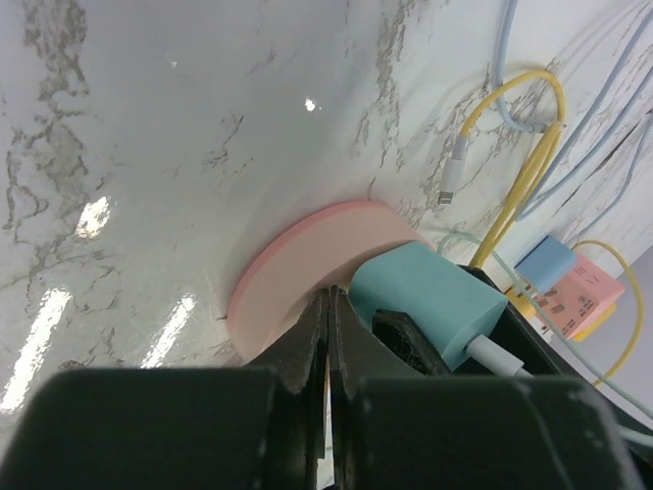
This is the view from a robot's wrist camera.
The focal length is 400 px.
What depth would a depth sensor at the camera report for point (183, 135)? Tell me briefly.
The camera is 11.4 cm from point (183, 135).

How much further from the camera does point (596, 35) appear to be than point (31, 88)? Tell me briefly.
My estimate is 10.3 cm.

What distance separates point (514, 366) from the camera? Tell me briefly.
The depth is 13.2 cm.

What depth would a depth sensor at the camera report for point (307, 75)? Tell me briefly.
It's 12.2 cm away.

How far does point (402, 209) lie from the point of view of this shot? Tell me briefly.
It's roughly 19.8 cm from the lens.

Has point (350, 236) got more than 7 cm of space between it and the camera? Return a boolean.
true

Now find how far point (183, 135) is from point (350, 236). Tell me briefly.
Around 6.9 cm.

